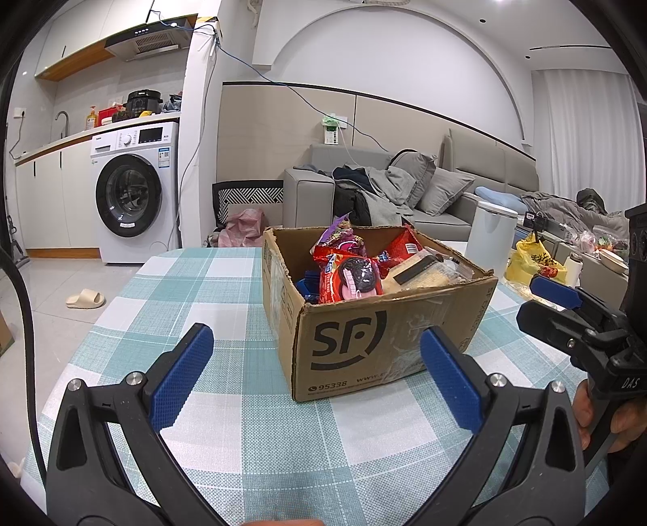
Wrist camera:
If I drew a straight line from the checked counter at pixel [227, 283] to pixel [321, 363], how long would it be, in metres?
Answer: 0.301 m
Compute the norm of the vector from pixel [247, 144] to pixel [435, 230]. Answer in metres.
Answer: 1.799 m
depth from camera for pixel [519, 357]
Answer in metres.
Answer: 0.284 m
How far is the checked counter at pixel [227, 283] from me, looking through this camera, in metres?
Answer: 0.448 m
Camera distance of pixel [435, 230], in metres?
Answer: 1.701 m
